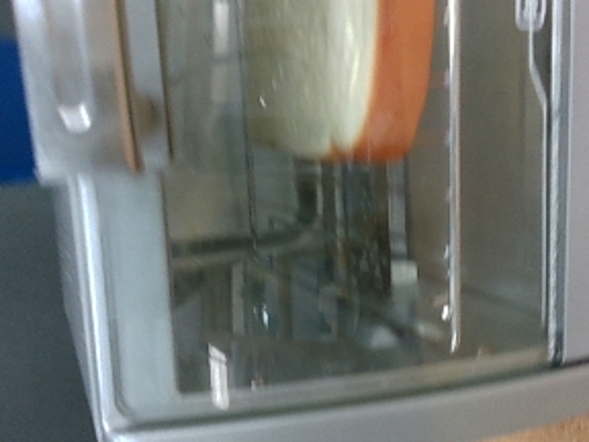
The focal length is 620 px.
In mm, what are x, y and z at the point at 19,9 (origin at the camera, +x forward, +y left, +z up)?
(126, 54, 42)

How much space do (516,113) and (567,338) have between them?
83mm

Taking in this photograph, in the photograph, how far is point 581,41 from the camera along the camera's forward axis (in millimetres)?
210

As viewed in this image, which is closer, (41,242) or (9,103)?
(9,103)

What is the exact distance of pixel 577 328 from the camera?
0.225 metres

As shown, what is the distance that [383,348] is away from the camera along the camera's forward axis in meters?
0.228

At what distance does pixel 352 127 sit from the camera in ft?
0.716

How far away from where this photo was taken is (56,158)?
0.134m

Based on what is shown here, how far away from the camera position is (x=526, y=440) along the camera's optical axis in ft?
1.234

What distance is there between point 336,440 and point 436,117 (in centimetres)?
11.0

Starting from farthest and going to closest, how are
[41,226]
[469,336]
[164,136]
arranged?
[41,226]
[469,336]
[164,136]

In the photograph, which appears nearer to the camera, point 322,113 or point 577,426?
point 322,113

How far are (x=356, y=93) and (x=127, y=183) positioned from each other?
0.081m

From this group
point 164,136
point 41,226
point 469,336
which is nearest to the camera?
point 164,136

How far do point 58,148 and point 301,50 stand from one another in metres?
0.132

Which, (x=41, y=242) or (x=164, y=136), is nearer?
(x=164, y=136)

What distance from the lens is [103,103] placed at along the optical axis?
0.435 ft

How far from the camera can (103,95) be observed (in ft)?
0.434

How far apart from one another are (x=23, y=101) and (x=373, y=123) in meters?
0.129

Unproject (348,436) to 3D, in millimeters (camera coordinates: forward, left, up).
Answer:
(199, -17, -69)

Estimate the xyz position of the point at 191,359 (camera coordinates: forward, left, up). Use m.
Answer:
(0.204, 0.033, -0.045)

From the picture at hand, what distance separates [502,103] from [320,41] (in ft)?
0.225

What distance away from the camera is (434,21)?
199 millimetres
